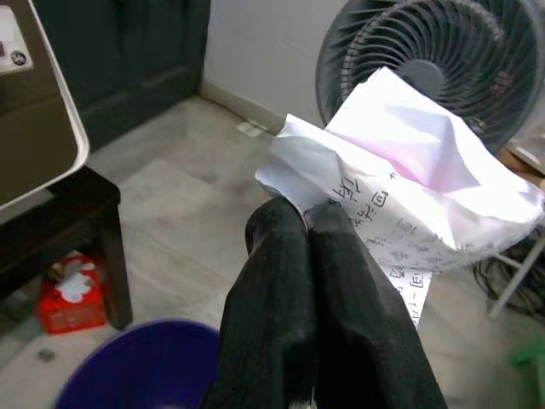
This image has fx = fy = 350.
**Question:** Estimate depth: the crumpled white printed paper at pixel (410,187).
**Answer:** 92 millimeters.

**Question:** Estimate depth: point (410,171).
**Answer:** 101 millimeters.

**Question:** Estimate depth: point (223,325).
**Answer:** 61 millimeters.

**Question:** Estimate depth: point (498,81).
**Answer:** 387 millimeters.

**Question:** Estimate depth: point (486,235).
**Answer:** 92 millimeters.

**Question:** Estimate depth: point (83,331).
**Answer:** 774 millimeters.

